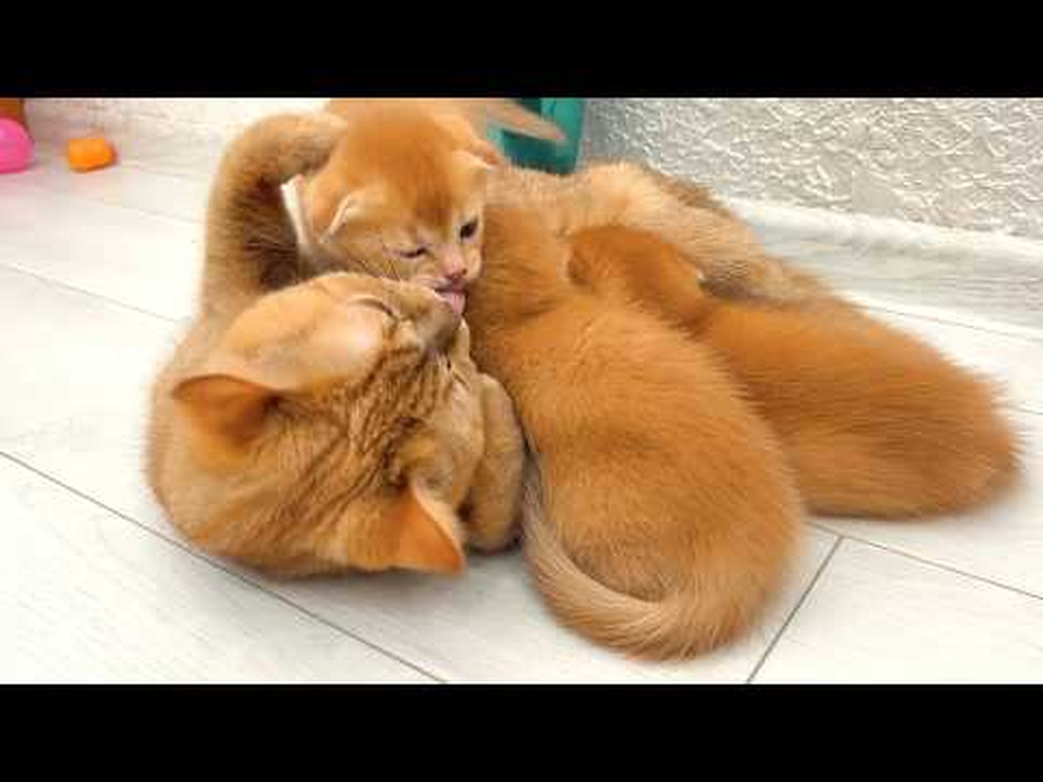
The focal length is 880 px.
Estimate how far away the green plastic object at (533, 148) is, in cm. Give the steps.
Edges: (490, 133), (583, 133)
Actual span ≈ 5.4 cm
Span in pixels = 583 − 490 = 93 px
Depth = focal length × actual span ÷ span in pixels = 880 × 5.4 ÷ 93 = 51.1 cm
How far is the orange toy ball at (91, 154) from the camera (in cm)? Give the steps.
Edges: (65, 154), (117, 154)
Actual span ≈ 4.1 cm
Span in pixels = 117 − 65 = 52 px
Depth = focal length × actual span ÷ span in pixels = 880 × 4.1 ÷ 52 = 69.4 cm
